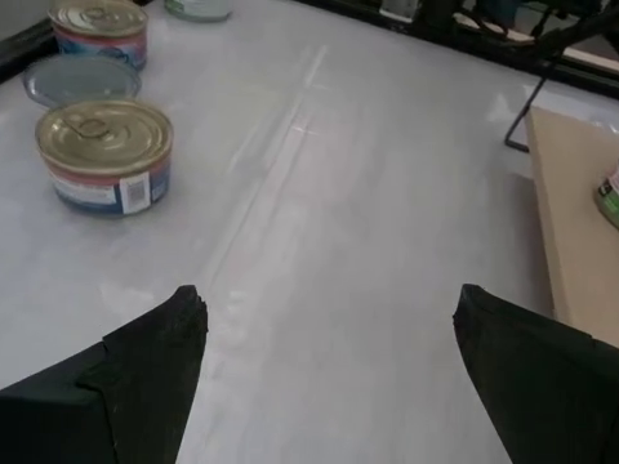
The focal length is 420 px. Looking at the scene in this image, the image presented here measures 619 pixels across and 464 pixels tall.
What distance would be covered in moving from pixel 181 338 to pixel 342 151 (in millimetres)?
331

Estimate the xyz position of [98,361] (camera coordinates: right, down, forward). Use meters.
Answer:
(-0.034, 0.021, 0.065)

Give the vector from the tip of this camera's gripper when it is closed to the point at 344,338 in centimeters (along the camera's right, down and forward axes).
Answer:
(1.6, 4.6, 14.9)

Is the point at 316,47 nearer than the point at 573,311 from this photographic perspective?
No

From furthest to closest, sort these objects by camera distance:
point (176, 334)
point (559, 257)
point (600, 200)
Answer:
point (600, 200) > point (559, 257) > point (176, 334)

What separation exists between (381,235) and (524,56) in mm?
481

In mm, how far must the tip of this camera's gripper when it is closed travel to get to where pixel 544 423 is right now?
52

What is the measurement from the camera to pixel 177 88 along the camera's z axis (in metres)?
0.409

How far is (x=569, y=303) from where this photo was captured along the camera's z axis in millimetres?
257

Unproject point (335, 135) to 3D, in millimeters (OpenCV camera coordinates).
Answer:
(25, -94, 412)

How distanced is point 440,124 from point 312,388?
348mm

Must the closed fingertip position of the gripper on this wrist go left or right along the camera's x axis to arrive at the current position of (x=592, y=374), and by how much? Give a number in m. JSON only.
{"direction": "right", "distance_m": 0.037}

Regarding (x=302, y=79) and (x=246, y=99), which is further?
(x=302, y=79)

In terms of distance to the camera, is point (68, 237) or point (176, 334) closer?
point (176, 334)

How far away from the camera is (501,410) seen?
0.286ft

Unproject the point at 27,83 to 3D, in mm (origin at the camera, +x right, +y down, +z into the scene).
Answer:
(-213, -112, 304)

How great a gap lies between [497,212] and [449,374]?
18.3cm

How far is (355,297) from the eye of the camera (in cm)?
28.3

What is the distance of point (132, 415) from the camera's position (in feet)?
0.215

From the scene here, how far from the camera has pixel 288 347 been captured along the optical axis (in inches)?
9.69

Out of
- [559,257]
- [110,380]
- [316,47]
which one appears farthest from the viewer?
[316,47]

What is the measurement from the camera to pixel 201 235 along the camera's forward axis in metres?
0.290

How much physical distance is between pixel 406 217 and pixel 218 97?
0.220 meters

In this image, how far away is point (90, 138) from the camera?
266 mm

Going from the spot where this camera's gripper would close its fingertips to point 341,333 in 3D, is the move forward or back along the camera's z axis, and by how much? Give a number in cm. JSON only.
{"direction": "forward", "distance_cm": 15.2}

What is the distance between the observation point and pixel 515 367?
0.082 metres

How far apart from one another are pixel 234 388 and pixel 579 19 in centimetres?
72.3
